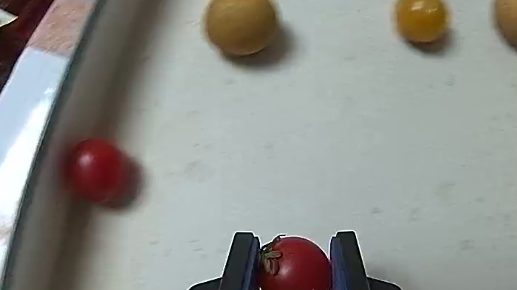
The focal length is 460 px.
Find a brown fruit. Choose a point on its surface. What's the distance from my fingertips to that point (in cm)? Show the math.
Where the fingertips would meet: at (294, 247), depth ≈ 13.1 cm
Brown fruit: at (239, 18), depth ≈ 15.6 cm
Ahead = object depth - fingertip depth = 15.6 - 13.1 = 2.5 cm
Right of the fingertips ≈ -1.9 cm
Down from the fingertips ≈ -7.3 cm
Total distance = √(ahead² + right² + down²) = √(2.5² + (-1.9)² + (-7.3)²) = 7.9 cm
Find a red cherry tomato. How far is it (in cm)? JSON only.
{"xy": [297, 271], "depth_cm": 10.8}
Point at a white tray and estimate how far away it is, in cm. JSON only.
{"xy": [481, 185], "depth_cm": 16.5}
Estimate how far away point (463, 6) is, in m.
0.194
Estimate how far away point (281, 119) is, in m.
0.168
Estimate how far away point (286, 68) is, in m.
0.175
